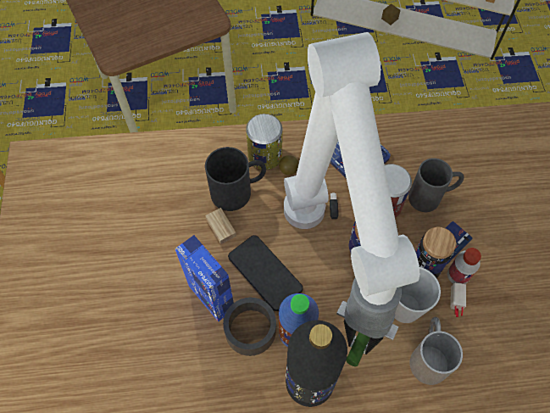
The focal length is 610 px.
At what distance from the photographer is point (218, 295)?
1.041 meters

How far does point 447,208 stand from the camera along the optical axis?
1.259 m

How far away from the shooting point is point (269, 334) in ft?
3.581

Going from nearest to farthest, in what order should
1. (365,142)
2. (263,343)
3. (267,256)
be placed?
(365,142) < (263,343) < (267,256)

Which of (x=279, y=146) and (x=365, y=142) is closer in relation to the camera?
(x=365, y=142)

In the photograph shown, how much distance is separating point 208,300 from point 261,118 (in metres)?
0.387

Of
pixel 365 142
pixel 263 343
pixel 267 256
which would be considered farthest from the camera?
pixel 267 256

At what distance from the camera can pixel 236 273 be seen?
119.5cm

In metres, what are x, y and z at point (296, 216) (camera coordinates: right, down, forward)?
(0.042, 0.020, 1.212)

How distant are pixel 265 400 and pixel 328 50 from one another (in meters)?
0.661

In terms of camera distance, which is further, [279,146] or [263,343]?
[279,146]

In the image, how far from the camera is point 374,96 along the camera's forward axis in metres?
2.375

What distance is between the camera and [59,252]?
1.218 metres

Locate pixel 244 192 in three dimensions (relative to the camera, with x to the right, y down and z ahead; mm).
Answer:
(-61, -27, 1217)

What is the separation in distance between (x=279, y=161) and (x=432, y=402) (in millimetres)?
565

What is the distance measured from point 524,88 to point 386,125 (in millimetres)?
1314

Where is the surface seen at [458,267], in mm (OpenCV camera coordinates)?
(344, 114, 1124)

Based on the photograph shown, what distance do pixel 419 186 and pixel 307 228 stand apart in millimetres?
241

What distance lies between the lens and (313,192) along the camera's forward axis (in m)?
1.117

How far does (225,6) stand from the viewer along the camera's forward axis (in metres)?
2.593

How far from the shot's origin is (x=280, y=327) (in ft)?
3.533

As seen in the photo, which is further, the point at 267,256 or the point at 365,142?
the point at 267,256

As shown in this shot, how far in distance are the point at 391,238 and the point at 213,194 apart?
1.747 ft
